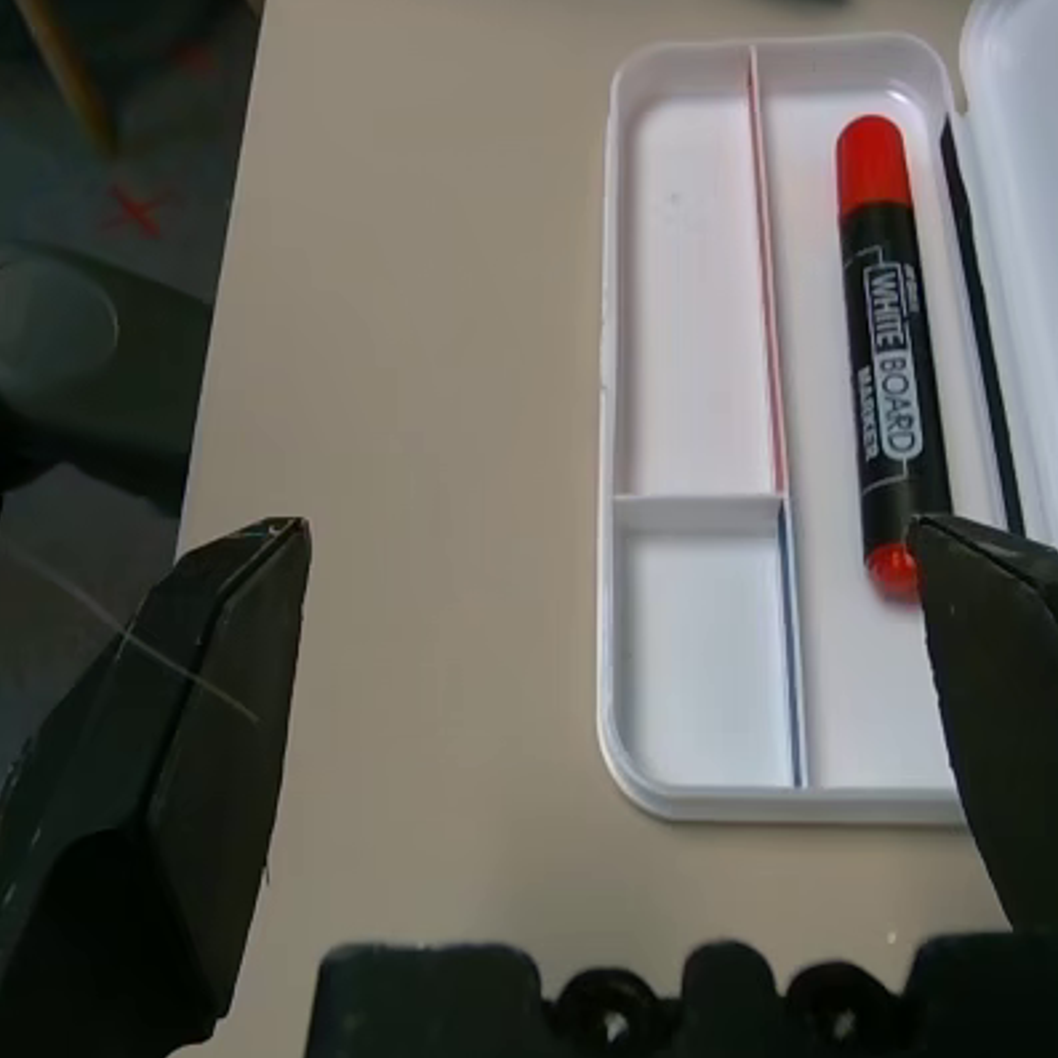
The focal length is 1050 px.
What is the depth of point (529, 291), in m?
0.260
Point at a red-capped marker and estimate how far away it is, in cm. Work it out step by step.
Pixel: (896, 401)
Edges: (852, 359), (931, 353)
Size in the image = sqrt((931 - 852)^2 + (359 - 353)^2) = 79 px
Actual size ≈ 1.6 cm
Depth = focal length * actual size / size in the image = 1050 * 1.6 / 79 = 21.3 cm
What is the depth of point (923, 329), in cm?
22.5
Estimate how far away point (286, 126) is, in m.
0.296
